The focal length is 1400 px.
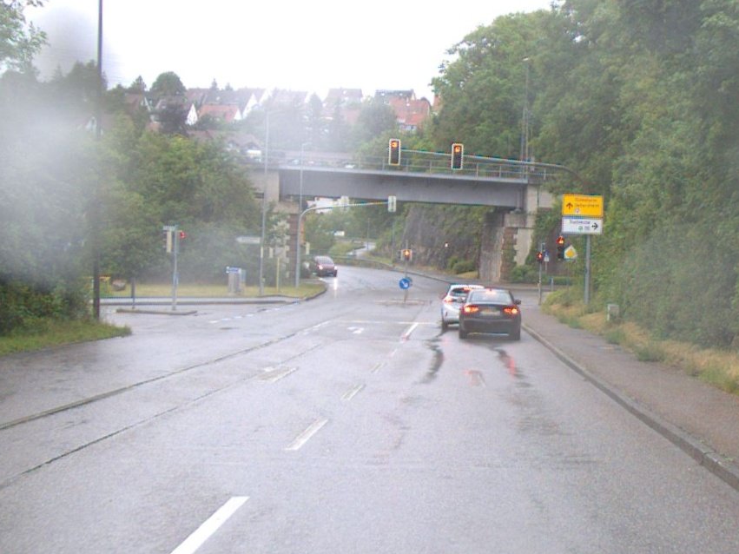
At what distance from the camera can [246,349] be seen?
32.4m

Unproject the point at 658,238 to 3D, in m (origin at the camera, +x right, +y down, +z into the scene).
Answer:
(7.89, -1.02, 37.74)

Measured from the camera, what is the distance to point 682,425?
14997 mm

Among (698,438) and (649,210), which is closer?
(698,438)

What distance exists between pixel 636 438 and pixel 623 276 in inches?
1254

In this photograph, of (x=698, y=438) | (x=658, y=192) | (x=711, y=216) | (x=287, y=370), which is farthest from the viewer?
(x=658, y=192)

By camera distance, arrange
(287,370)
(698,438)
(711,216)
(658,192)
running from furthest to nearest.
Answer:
1. (658,192)
2. (711,216)
3. (287,370)
4. (698,438)

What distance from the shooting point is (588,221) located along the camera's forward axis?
55002 mm

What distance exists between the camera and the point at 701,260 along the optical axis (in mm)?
31214

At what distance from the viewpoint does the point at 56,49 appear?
2716cm

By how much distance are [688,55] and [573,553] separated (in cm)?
2145

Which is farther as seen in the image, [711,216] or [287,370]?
[711,216]

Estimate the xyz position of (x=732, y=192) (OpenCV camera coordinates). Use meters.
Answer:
(7.70, -1.72, 29.23)

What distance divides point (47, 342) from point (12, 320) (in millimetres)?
2595

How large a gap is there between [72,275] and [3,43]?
14.3 m

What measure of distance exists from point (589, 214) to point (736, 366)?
30211 millimetres

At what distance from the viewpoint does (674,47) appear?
31292mm

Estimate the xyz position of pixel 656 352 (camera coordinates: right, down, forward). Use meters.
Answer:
(6.45, 1.63, 31.10)

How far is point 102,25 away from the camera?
4008 centimetres

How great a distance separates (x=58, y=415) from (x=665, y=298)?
2371cm

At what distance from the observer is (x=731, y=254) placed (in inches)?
1120

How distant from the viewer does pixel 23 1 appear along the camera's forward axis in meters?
26.7

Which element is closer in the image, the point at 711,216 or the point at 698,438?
the point at 698,438
